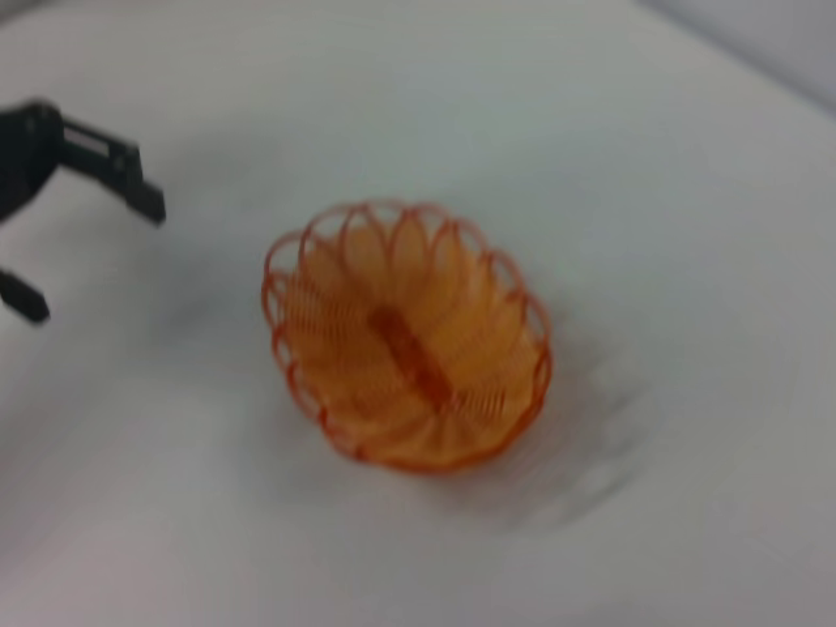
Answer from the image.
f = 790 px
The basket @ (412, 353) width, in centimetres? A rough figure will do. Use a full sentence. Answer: The real-world width of the basket @ (412, 353) is close to 14 centimetres.
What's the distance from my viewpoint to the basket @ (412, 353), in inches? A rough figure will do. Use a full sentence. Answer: The range from the camera to the basket @ (412, 353) is 16 inches.
